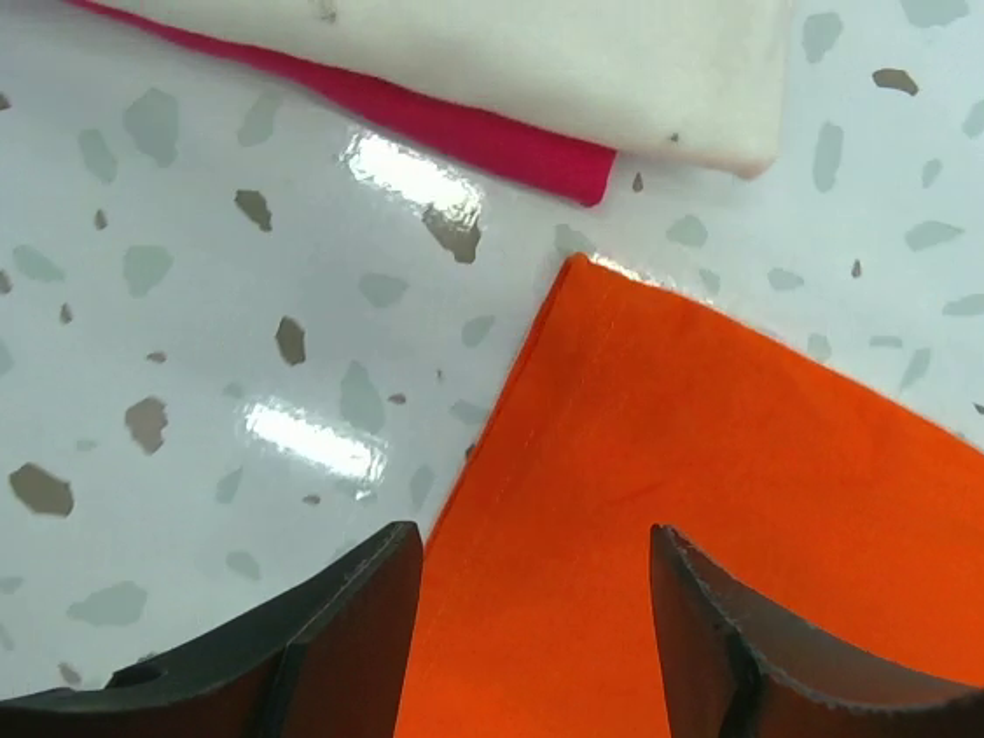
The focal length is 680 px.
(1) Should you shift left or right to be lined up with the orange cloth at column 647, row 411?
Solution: right
